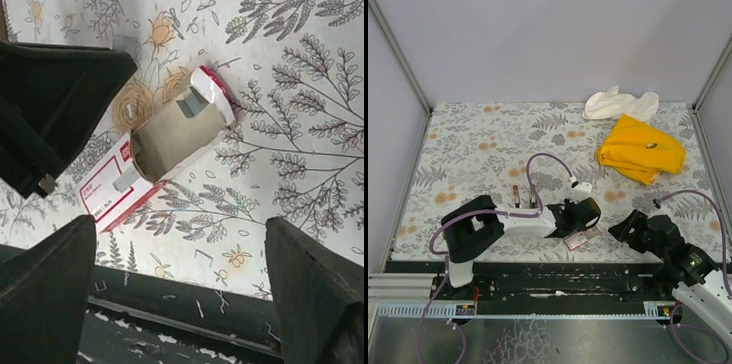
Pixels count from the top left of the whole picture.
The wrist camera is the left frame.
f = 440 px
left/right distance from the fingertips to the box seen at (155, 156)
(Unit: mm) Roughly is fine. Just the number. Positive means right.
-15
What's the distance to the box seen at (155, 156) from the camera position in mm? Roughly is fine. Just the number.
250
